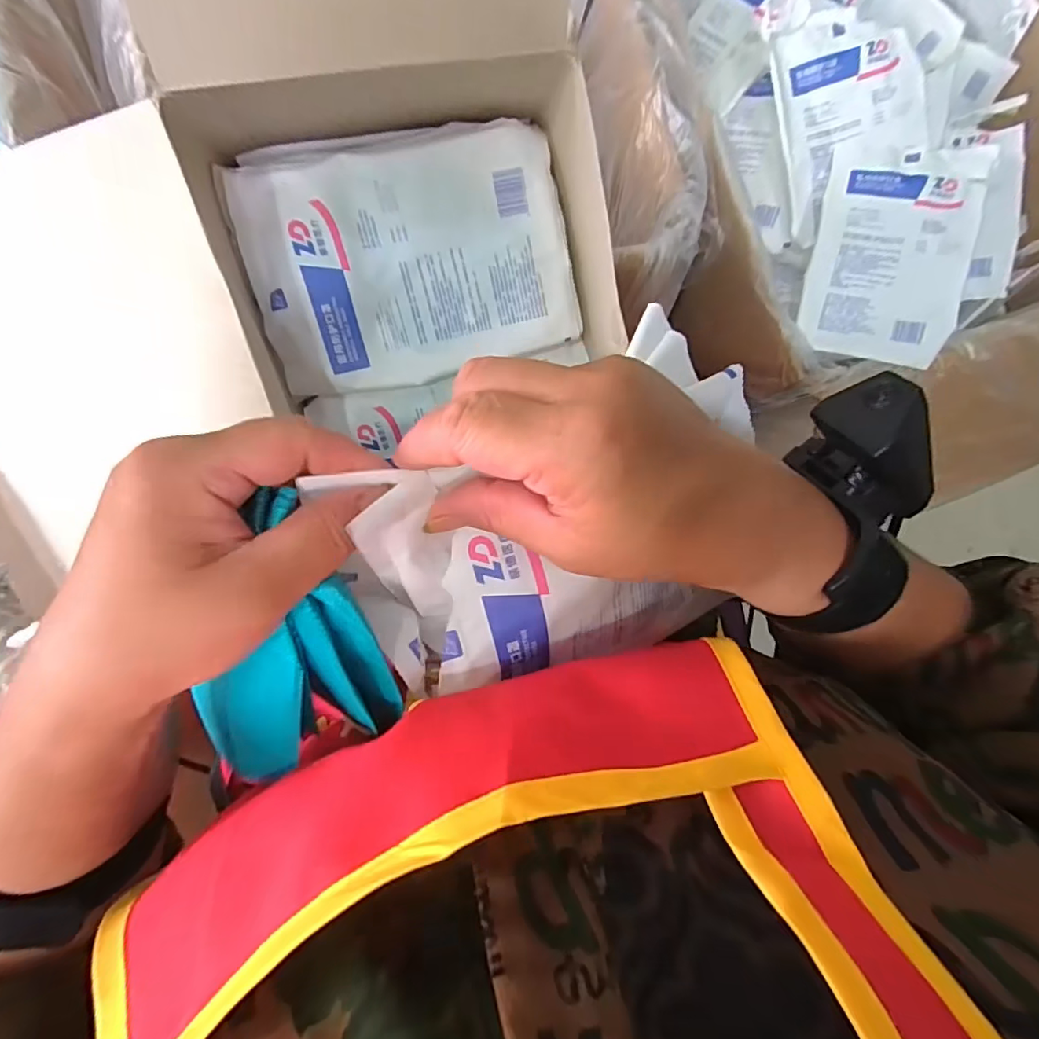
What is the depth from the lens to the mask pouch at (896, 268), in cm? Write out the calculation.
Edges: (917, 151), (870, 361)
Real span parallel to the image plane ~ 19.4 cm
Span in the image = sqrt((917 - 870)**2 + (361 - 151)**2) = 215 px
Focal length ~ 530 px
Depth = focal length * real span / span in the image = 530 * 19.4 / 215 = 47.8 cm
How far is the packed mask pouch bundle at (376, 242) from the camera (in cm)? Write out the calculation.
Edges: (246, 274), (563, 216)
Real span parallel to the image plane ~ 20.9 cm
Span in the image = sqrt((563 - 246)**2 + (274 - 216)**2) = 322 px
Depth = focal length * real span / span in the image = 530 * 20.9 / 322 = 34.4 cm
